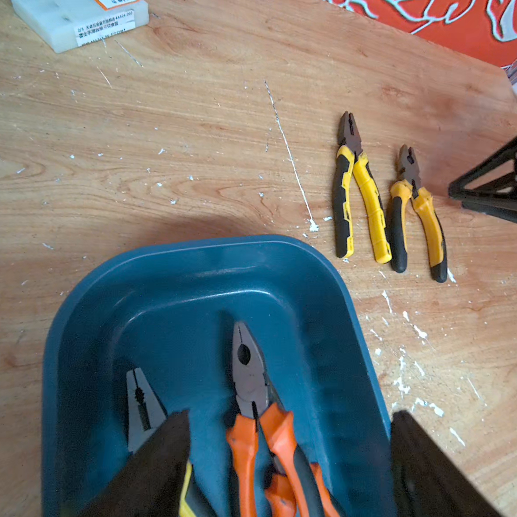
(1) If the end effector wanted to touch the orange-handled pliers at x=294, y=488, how should it shift along each of its own axes?
(A) right 1 cm, down 11 cm and forward 4 cm (B) right 1 cm, up 11 cm and forward 4 cm
Solution: A
